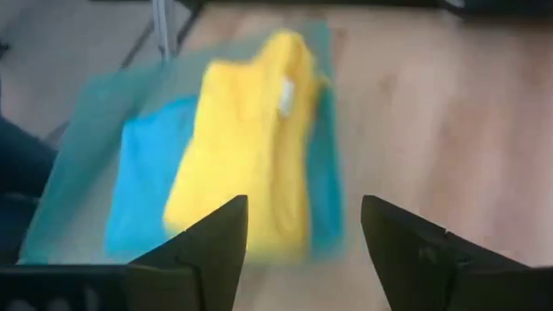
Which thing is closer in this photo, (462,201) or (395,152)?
(462,201)

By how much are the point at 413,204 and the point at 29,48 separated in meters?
3.054

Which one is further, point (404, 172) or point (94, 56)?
point (94, 56)

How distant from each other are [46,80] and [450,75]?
98.53 inches

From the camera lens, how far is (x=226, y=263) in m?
0.077

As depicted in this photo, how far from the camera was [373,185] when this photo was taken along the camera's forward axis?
232 mm

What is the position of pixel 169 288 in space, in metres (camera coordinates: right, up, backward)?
(-0.017, -0.021, -0.046)

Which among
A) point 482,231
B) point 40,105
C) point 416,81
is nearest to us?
point 482,231

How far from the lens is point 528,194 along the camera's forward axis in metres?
0.197

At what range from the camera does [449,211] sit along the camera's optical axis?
207 millimetres

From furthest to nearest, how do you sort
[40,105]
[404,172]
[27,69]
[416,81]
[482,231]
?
1. [27,69]
2. [40,105]
3. [416,81]
4. [404,172]
5. [482,231]

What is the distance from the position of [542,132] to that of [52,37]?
296.7 cm

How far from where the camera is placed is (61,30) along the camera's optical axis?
88.80 inches

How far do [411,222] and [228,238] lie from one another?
0.050m

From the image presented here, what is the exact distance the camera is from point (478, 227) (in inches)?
7.78

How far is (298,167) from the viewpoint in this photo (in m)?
0.188

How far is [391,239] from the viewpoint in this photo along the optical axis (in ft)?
0.273

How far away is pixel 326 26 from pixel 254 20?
9.6cm

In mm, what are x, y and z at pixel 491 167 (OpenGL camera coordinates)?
(159, -9, -212)

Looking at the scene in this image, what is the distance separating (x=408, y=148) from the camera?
236 mm

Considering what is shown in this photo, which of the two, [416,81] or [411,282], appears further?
[416,81]

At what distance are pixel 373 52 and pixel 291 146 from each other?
0.165 metres

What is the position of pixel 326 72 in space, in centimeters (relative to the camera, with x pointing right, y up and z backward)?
(5.2, 8.5, -29.5)
